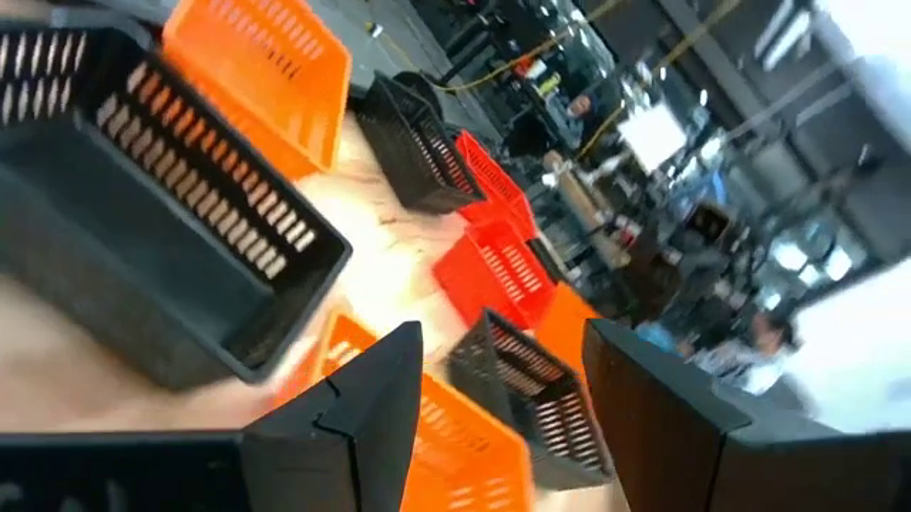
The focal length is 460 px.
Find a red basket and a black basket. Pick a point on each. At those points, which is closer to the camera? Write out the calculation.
Red basket: at (488, 272), depth ≈ 42.2 cm
Black basket: at (162, 235), depth ≈ 23.2 cm
Comparison: 23.2 < 42.2
Closer: black basket
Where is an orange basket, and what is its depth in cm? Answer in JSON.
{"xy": [258, 54], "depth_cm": 36.4}
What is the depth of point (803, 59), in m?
3.14
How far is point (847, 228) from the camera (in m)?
3.08
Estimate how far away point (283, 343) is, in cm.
18.7
